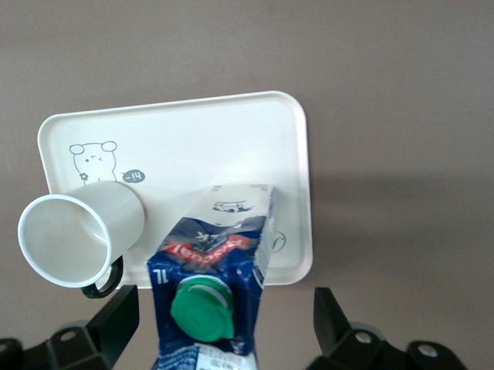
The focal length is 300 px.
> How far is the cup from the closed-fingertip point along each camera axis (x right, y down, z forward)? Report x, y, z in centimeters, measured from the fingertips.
-19.1, -0.5, 18.2
